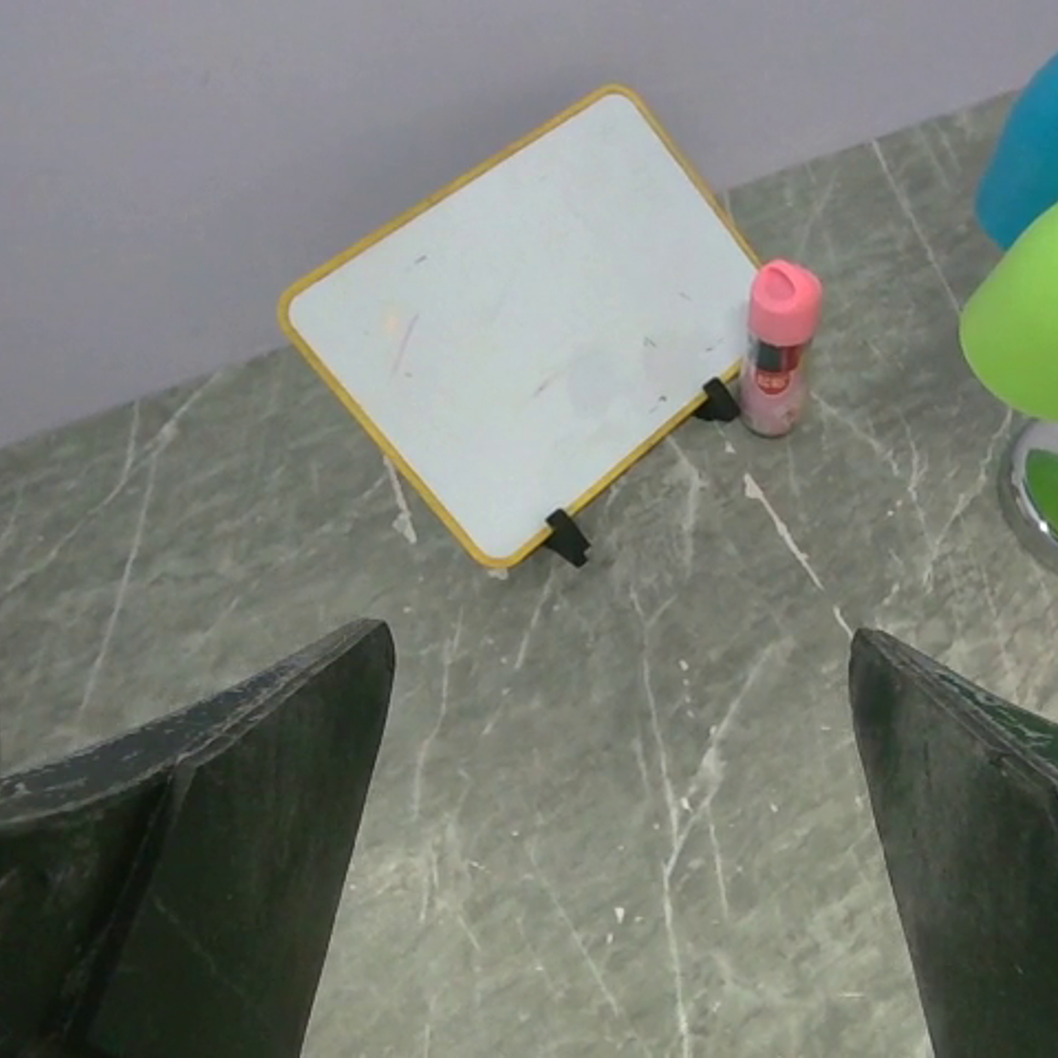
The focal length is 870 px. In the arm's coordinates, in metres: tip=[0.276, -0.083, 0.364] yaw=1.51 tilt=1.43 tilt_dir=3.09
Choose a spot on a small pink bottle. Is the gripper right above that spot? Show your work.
Small pink bottle: pixel (787, 292)
Going straight down, the gripper lands at: (673, 933)
Gap right in the image ≈ 0.074 m
Gap up in the image ≈ 0.324 m
Image right, in the arm's axes = (cos(yaw), sin(yaw)) = (cos(1.51), sin(1.51)) = (0.061, 0.998)
Image up, in the arm's axes = (-sin(yaw), cos(yaw)) = (-0.998, 0.061)
Move = gap right × image right + gap up × image up = 0.074 × (0.061, 0.998) + 0.324 × (-0.998, 0.061) = (-0.319, 0.094) m
New position = tip + move = (0.276, -0.083) + (-0.319, 0.094) = (-0.043, 0.011) m
Length of the move = √((-0.319)² + 0.094²) = 0.333 m
Lined up (within 0.02 m)? 0.333 ≥ 0.02, so no
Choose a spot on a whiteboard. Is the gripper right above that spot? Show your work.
Whiteboard: pixel (532, 325)
Going straight down, the gripper lands at: (673, 933)
Gap right in the image ≈ -0.083 m
Gap up in the image ≈ 0.350 m
Image right, in the arm's axes = (cos(yaw), sin(yaw)) = (cos(1.51), sin(1.51)) = (0.061, 0.998)
Image up, in the arm's axes = (-sin(yaw), cos(yaw)) = (-0.998, 0.061)
Move = gap right × image right + gap up × image up = -0.083 × (0.061, 0.998) + 0.350 × (-0.998, 0.061) = (-0.354, -0.061) m
New position = tip + move = (0.276, -0.083) + (-0.354, -0.061) = (-0.078, -0.144) m
Length of the move = √((-0.354)² + (-0.061)²) = 0.359 m
Lined up (within 0.02 m)? 0.359 ≥ 0.02, so no
